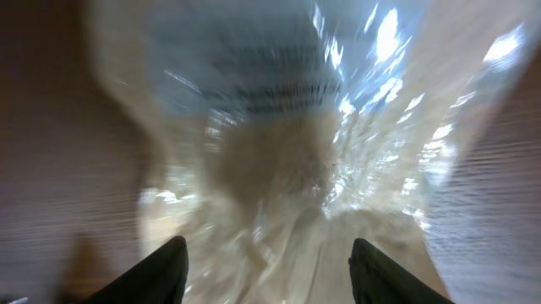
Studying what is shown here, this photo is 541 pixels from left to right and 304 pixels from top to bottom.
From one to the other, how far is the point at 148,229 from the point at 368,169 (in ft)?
0.370

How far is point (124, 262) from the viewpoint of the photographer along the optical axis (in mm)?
153

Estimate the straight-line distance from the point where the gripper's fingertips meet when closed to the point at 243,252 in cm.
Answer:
3.8

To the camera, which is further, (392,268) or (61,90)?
(61,90)

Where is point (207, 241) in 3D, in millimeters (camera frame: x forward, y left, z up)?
(130, 29, -43)

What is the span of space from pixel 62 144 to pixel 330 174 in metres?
0.126

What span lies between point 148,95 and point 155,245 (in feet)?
0.262

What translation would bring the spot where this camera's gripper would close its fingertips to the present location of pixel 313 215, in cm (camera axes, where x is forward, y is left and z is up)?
(2.6, -2.0, 0.6)

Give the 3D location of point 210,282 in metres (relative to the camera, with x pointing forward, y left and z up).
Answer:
(0.136, 0.028, -0.065)

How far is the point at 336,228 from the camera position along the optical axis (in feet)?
0.399

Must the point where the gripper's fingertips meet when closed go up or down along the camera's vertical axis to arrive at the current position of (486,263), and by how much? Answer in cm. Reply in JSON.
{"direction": "down", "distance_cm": 2.0}

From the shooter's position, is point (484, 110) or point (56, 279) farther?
point (56, 279)

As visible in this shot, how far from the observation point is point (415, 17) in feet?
0.320

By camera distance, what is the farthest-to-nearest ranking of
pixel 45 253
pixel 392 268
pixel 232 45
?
pixel 45 253, pixel 232 45, pixel 392 268

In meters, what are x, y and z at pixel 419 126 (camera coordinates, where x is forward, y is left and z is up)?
(0.111, -0.062, 0.010)

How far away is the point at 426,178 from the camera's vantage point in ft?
0.390

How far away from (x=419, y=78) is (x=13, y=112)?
0.581ft

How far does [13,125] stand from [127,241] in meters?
0.078

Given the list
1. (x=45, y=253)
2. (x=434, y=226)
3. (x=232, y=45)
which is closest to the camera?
(x=232, y=45)

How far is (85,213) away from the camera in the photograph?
0.143 m

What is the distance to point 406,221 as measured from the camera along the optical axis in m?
0.123

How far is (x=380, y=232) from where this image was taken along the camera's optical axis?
12.3cm

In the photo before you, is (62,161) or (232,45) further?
(62,161)

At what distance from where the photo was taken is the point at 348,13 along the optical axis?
9.9 centimetres

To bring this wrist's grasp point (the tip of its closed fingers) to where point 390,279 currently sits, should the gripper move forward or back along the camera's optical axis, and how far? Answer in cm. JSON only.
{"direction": "back", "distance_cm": 2.9}

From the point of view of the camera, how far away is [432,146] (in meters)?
0.114
